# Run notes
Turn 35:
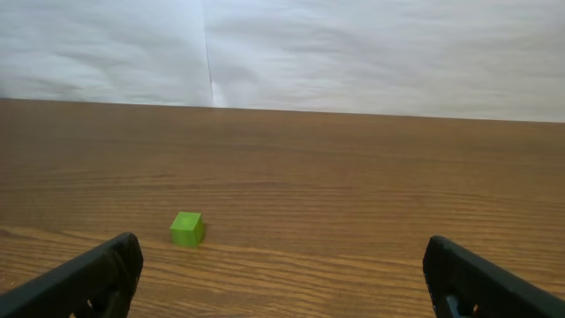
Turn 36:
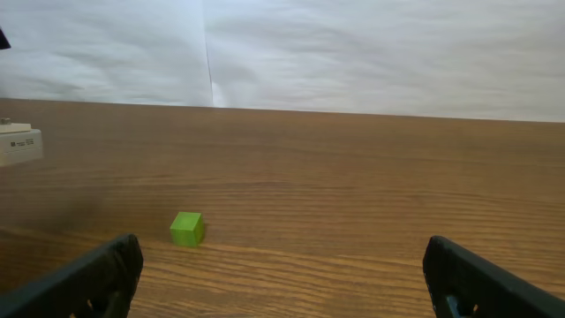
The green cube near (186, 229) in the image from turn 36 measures 0.037 m across.
